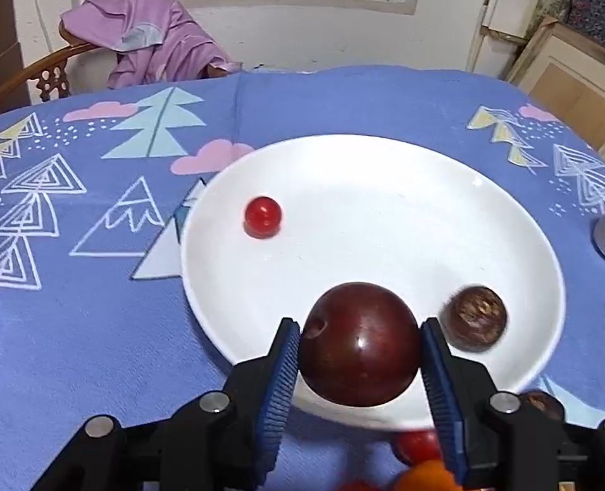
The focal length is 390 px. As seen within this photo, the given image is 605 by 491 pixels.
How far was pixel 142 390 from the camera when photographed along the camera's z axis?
201 mm

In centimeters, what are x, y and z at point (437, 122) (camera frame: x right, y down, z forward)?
(16.3, -15.2, 44.0)

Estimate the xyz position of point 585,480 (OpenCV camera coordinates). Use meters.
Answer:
(0.057, 0.051, 0.054)

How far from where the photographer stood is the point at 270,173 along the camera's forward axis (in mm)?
310

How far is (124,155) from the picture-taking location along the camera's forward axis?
0.347 metres

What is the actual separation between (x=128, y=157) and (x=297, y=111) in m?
0.191

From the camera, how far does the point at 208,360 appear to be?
21.9 centimetres

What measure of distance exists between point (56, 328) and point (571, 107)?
57.14 inches

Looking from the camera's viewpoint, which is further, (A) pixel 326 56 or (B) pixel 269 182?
(A) pixel 326 56

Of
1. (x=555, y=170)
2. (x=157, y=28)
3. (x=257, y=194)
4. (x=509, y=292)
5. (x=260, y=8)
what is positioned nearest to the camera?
(x=509, y=292)

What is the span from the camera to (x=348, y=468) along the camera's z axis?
0.586ft

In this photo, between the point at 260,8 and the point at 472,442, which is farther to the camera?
the point at 260,8

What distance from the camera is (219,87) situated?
44.1 centimetres

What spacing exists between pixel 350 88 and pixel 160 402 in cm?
42.4

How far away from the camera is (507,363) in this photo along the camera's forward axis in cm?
19.6

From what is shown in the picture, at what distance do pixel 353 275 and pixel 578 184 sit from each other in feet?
1.092

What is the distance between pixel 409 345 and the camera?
4.34 inches

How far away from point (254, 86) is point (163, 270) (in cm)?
28.4

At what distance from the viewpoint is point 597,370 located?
0.708 ft

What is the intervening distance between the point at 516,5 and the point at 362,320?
5.246ft

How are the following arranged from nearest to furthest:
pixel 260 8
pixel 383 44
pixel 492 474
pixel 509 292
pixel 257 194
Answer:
pixel 492 474
pixel 509 292
pixel 257 194
pixel 260 8
pixel 383 44

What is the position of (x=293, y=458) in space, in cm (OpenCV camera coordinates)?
(-0.8, 11.1, 18.1)
